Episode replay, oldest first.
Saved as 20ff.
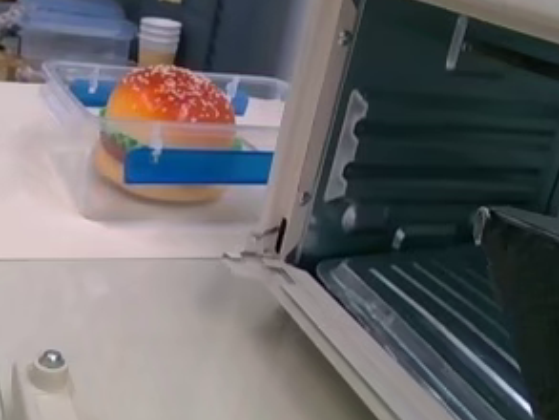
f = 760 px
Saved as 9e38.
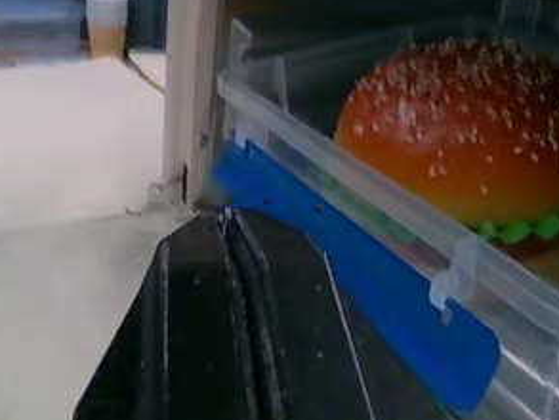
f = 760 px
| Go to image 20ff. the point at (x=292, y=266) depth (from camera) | 382 mm |
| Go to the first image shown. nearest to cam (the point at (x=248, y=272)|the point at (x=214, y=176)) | the point at (x=248, y=272) |
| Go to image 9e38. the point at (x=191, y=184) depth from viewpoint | 347 mm |
